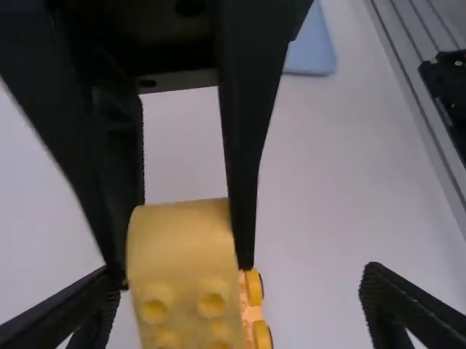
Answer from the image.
### How far back from the lens is the yellow block at <182, 255>?
[A] 81 millimetres [B] 41 millimetres
[A] 81 millimetres

### Which way, and how far, should the hand shift sideways to be centered on the yellow block at <182, 255>?
17 millimetres to the left

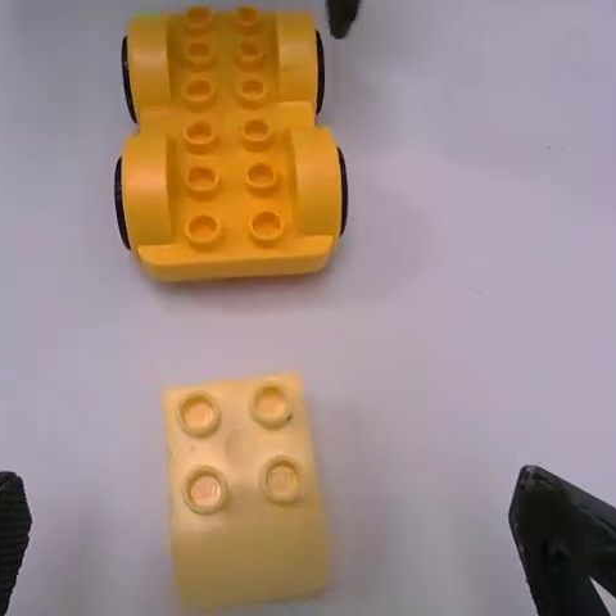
### How far back from the lens is the four-stud block at <245, 496>?
[A] 188 millimetres [B] 105 millimetres
[B] 105 millimetres

### Which way, and how far, should the hand shift sideways to be centered on the four-stud block at <245, 496>?
5 millimetres to the left

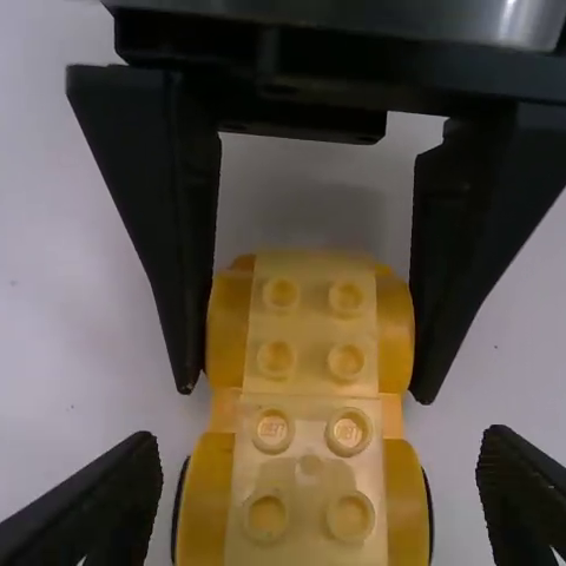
### How far back from the lens is the car at <309, 442>?
[A] 99 millimetres [B] 56 millimetres
[A] 99 millimetres

